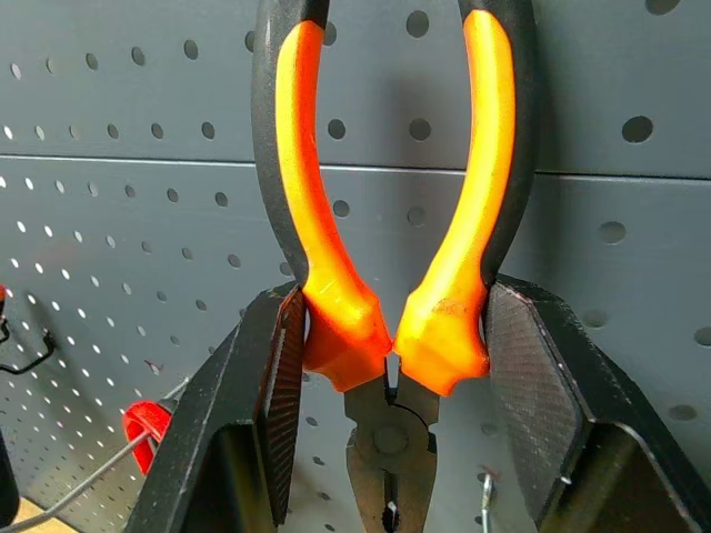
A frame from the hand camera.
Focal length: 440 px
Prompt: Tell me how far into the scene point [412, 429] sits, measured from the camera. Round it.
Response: 10 cm or so.

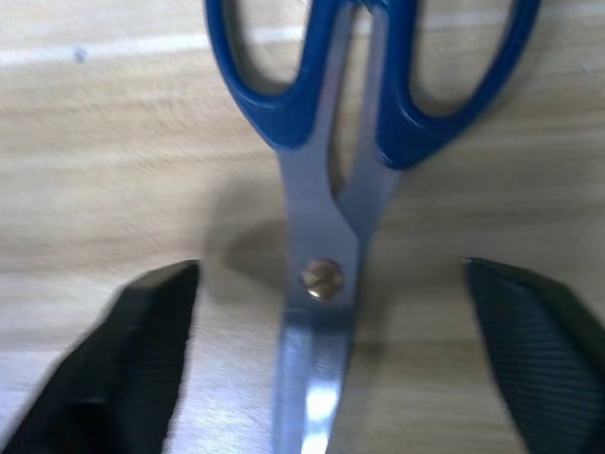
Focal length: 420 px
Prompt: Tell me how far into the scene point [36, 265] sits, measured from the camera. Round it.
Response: 11 cm or so.

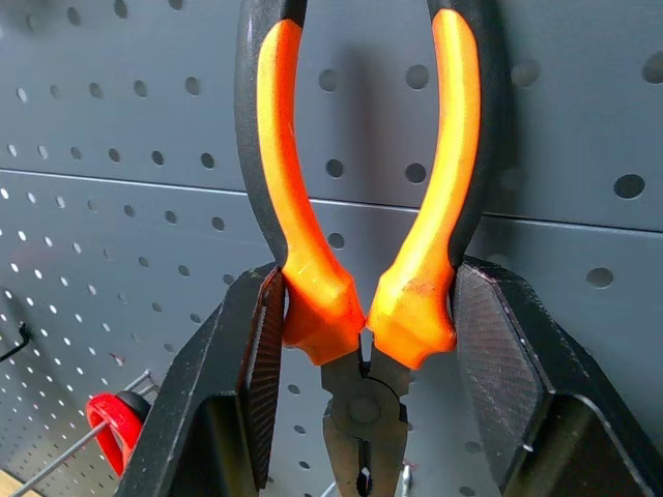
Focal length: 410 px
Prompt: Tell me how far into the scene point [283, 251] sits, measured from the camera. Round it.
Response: 9 cm or so.

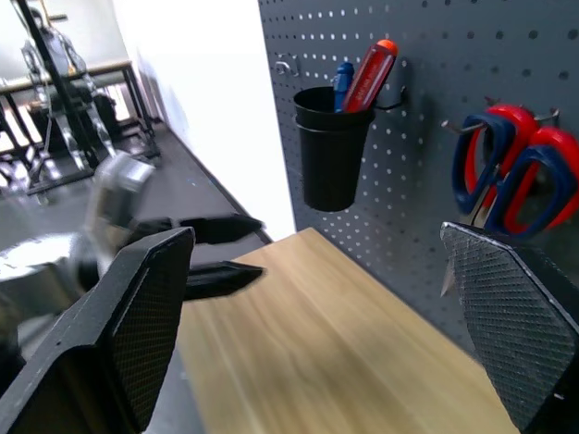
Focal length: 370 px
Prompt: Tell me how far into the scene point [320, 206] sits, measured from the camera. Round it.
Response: 41 cm or so.

